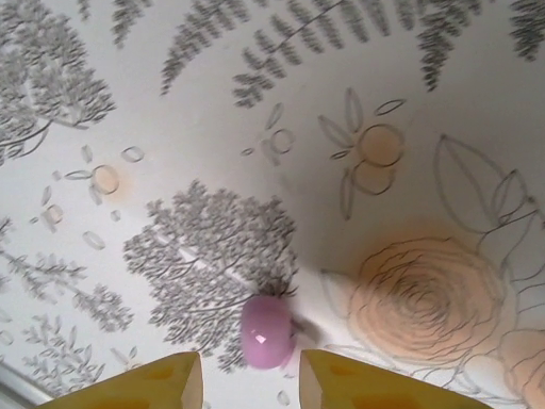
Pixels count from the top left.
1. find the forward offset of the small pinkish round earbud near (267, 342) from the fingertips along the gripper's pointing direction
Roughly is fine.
about 2 centimeters
